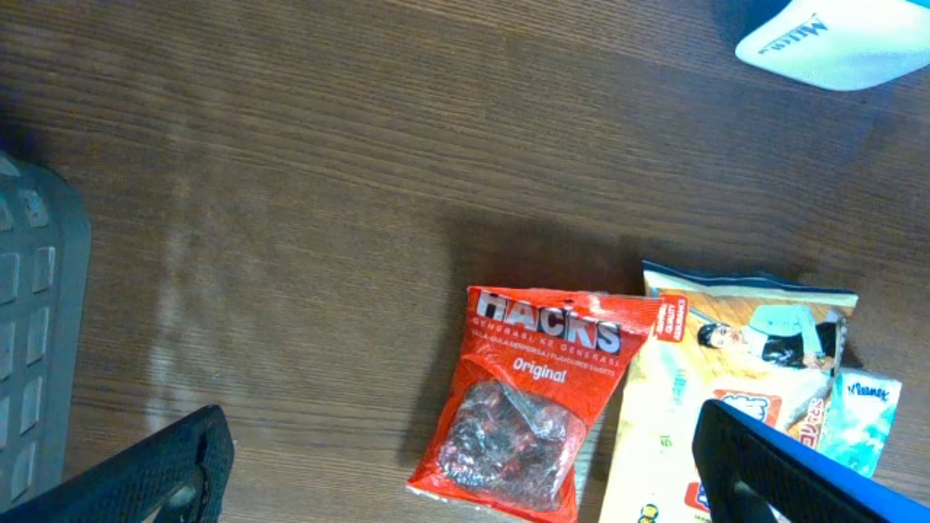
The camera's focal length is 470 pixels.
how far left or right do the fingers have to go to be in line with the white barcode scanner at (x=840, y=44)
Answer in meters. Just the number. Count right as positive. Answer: +0.198
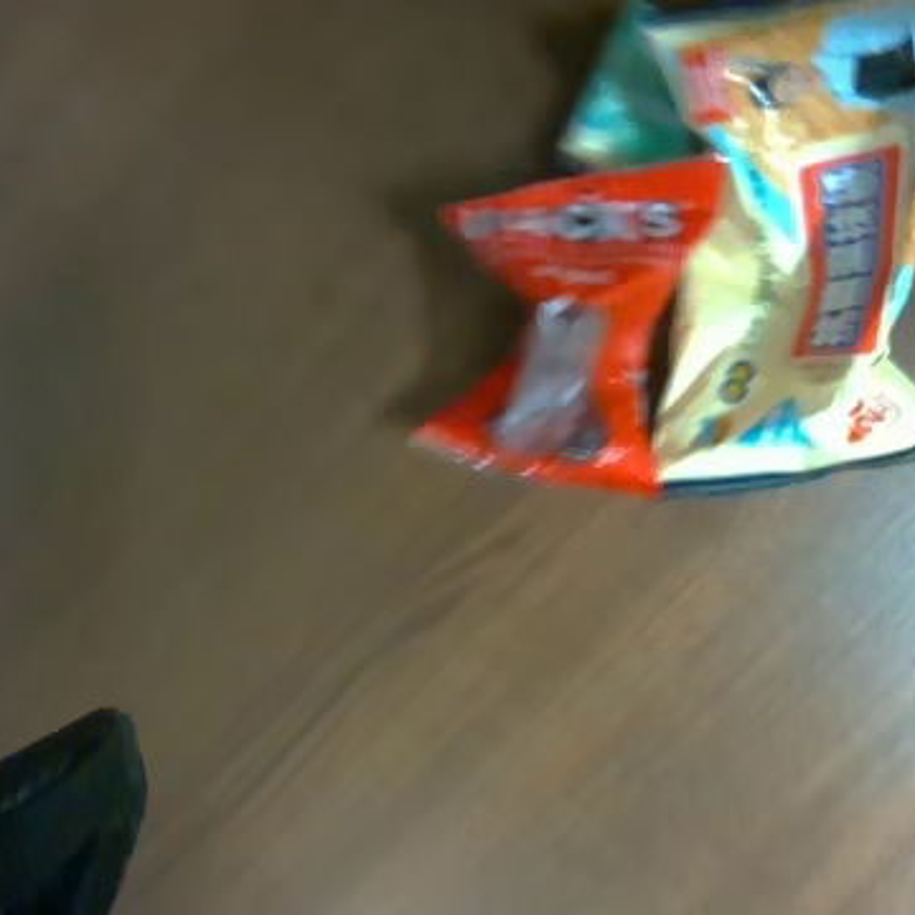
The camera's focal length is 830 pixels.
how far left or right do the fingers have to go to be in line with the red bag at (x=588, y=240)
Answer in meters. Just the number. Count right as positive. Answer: +0.019
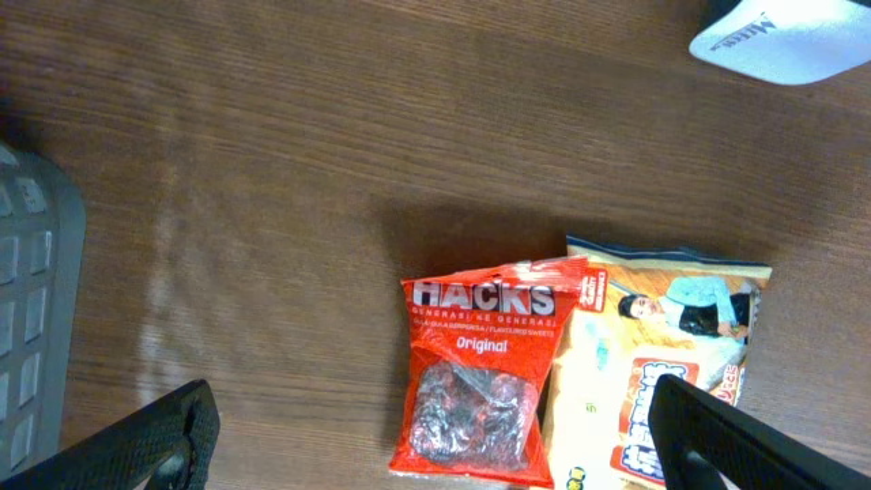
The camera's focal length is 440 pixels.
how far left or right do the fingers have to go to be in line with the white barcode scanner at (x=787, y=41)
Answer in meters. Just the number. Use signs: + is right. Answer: +0.198
